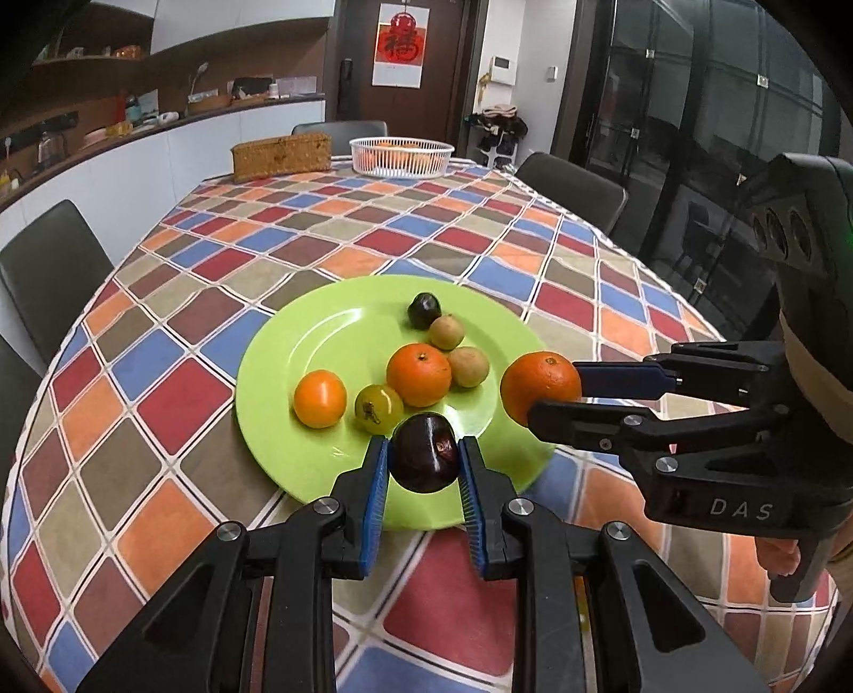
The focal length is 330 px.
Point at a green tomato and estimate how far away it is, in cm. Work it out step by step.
Position in the image: (380, 412)
Edges: (364, 427), (393, 389)
Apparent span = sqrt((393 - 364)**2 + (427 - 389)**2) = 48 px
Real span ~ 2.7 cm
Distance from the camera = focal length * real span / apparent span = 330 * 2.7 / 48 = 18.6 cm
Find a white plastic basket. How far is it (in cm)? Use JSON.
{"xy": [383, 157], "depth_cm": 63.0}
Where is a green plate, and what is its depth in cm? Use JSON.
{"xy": [345, 328], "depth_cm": 25.2}
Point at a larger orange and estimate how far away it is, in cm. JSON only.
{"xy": [537, 376], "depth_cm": 13.7}
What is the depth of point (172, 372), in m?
0.209
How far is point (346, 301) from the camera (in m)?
0.263
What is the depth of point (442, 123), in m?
1.882
